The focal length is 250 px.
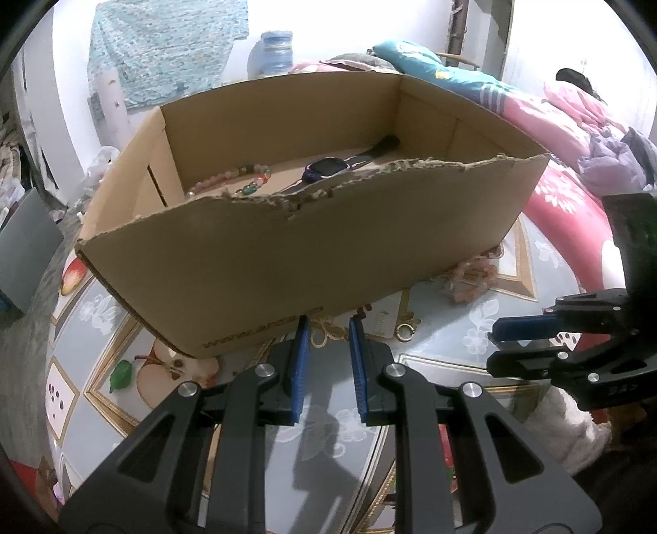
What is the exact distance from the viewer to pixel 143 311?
89 mm

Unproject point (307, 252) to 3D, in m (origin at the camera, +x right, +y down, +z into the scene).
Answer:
(-0.009, -0.004, 0.103)

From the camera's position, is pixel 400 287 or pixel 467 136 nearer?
pixel 400 287

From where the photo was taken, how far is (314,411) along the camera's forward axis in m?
0.128

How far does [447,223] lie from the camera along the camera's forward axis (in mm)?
134

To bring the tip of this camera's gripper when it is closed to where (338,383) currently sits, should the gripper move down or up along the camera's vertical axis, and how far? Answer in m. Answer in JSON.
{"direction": "down", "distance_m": 0.039}

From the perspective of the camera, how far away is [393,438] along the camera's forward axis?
0.385 ft

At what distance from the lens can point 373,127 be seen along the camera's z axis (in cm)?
30.4

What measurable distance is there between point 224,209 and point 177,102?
0.222 meters

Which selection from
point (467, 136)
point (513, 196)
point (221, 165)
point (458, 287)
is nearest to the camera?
point (513, 196)

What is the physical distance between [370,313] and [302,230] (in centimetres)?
10.1

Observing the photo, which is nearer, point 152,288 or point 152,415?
point 152,415

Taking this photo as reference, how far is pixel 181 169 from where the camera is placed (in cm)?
23.6

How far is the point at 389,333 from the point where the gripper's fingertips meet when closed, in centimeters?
5.3

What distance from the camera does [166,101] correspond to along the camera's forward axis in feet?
4.550

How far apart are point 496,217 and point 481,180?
0.067 metres

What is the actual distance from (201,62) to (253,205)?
220.4cm

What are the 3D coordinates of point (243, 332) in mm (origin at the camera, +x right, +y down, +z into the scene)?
(-50, 41, 135)

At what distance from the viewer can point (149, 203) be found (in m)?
0.131

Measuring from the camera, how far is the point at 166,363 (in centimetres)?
13.8

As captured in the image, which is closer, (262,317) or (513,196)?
(262,317)

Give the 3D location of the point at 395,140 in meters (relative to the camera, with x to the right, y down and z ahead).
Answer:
(0.093, -0.172, 0.321)

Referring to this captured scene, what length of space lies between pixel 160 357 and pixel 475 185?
0.227m

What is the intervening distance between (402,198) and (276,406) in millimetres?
91

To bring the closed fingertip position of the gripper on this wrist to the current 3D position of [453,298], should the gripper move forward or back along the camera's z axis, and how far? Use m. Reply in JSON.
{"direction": "forward", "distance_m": 0.047}

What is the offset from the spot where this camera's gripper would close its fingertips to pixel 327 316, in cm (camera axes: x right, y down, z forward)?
(-0.1, 0.1, 3.2)

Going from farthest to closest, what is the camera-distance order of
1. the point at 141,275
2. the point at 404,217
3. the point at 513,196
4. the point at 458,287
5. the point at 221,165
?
the point at 221,165, the point at 458,287, the point at 513,196, the point at 404,217, the point at 141,275
